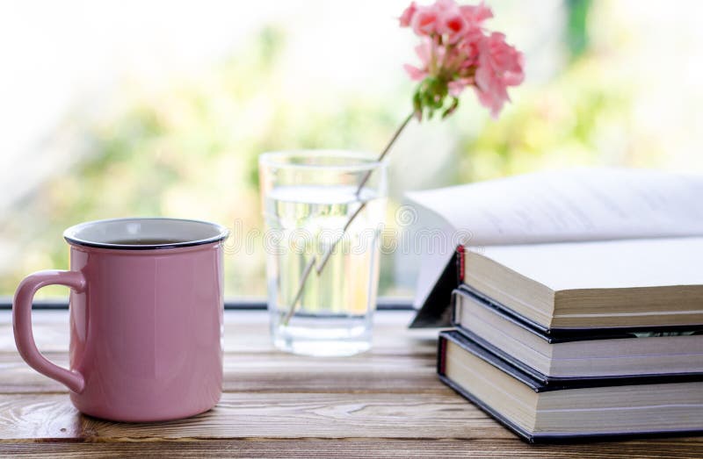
measured distance the flower stem near [344, 231] to the pink mug near [137, 319]:
7 inches
depth at the mug rim near [144, 247]:
23 inches
nearest pick (the flower stem, the pink mug near [137, 319]):
the pink mug
depth at the clear drinking glass:
29 inches
closer one (the spot at pixel [235, 371], the spot at pixel [90, 291]):
the spot at pixel [90, 291]
the mug handle depth (from camera):
23 inches
